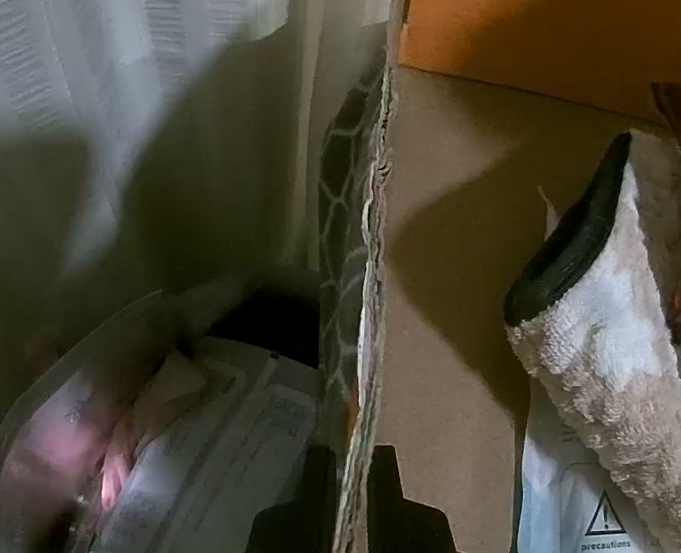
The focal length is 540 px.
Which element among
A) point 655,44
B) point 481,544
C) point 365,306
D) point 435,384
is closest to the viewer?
point 365,306

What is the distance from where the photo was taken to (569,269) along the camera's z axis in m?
0.14

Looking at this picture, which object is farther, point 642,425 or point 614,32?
point 614,32

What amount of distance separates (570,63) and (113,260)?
0.26 meters

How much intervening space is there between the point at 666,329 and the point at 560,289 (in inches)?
1.56

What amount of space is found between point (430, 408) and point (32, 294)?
0.700 feet

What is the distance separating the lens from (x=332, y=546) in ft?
0.27

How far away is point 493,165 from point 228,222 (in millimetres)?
195

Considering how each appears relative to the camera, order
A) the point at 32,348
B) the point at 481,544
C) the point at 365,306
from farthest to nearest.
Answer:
the point at 32,348, the point at 481,544, the point at 365,306

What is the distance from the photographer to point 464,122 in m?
0.22

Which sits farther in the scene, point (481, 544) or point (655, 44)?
point (655, 44)

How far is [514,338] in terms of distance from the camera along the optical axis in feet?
0.46

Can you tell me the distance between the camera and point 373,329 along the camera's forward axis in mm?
92

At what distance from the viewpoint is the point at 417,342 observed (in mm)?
174

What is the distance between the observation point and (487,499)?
152mm

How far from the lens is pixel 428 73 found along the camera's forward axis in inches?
9.31

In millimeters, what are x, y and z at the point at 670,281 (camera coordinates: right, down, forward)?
(109, -1, 155)

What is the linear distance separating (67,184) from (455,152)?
6.96 inches

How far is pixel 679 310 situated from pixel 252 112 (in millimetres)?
233

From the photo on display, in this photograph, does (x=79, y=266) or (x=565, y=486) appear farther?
(x=79, y=266)

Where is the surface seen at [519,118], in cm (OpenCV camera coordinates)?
(8.0, -7.3, 22.9)

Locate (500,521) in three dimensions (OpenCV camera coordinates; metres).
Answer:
(0.049, 0.075, 0.148)

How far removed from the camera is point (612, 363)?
0.413 ft
